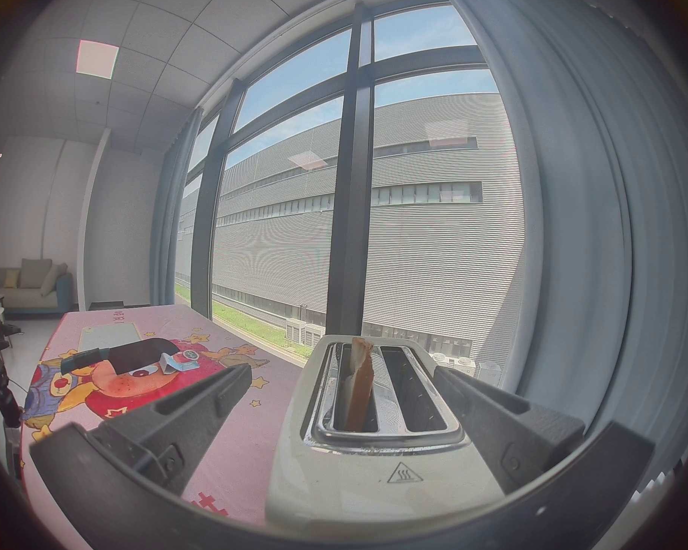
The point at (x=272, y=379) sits 37cm from the camera.
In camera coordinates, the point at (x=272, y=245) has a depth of 104cm.
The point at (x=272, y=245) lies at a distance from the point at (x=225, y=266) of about 62cm.
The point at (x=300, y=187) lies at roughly 93cm from the camera.
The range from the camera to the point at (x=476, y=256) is 57cm.
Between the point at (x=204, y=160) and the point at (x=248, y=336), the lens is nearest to the point at (x=248, y=336).
